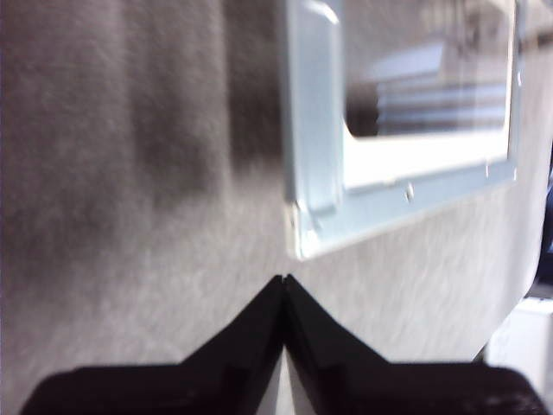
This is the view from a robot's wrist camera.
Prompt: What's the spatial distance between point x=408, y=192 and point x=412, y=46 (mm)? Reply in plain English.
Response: Best guess: 136 mm.

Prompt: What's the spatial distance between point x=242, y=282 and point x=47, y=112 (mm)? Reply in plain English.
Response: Best guess: 100 mm.

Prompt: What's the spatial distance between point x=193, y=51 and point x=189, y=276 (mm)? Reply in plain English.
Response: Best guess: 85 mm.

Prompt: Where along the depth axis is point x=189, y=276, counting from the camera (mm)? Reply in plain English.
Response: Its depth is about 154 mm.

